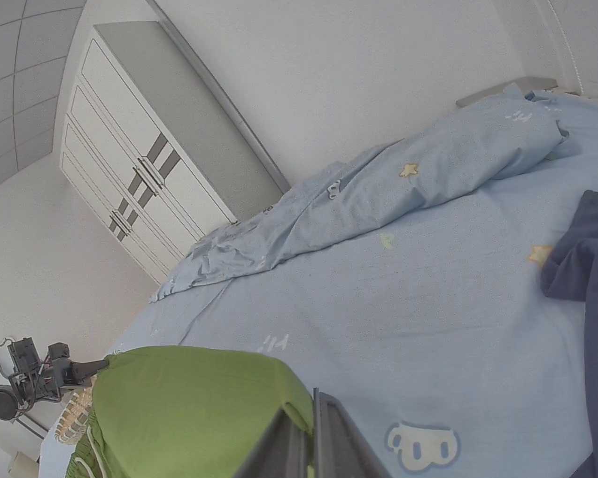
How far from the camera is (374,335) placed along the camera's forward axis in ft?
0.753

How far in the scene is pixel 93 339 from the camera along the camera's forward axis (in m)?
2.178

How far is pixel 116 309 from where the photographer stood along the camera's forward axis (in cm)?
224.9

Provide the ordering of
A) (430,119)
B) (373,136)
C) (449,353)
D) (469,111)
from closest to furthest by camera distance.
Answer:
(449,353) < (469,111) < (430,119) < (373,136)

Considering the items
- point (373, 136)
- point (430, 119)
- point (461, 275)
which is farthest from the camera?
point (373, 136)

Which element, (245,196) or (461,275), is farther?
(245,196)

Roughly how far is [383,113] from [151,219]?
1.670 m

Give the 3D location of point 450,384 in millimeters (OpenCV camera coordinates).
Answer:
(115, 106, 143)

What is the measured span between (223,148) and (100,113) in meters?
0.875

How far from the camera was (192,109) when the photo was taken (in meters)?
1.323

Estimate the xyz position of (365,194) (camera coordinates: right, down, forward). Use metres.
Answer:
(0.123, -0.085, 0.448)

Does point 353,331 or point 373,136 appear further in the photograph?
point 373,136

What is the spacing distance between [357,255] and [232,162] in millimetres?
1279

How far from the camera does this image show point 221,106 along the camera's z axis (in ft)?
4.963

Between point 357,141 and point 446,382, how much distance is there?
140.1 cm

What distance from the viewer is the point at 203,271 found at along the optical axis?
0.802 meters

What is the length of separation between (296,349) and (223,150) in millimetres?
1405

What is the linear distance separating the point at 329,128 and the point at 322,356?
54.36 inches

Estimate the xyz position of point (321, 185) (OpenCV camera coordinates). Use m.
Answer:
(0.054, -0.134, 0.604)

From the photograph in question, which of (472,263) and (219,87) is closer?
(472,263)

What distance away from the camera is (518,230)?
21.8 centimetres

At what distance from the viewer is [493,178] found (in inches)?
12.43

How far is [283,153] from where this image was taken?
5.195 ft
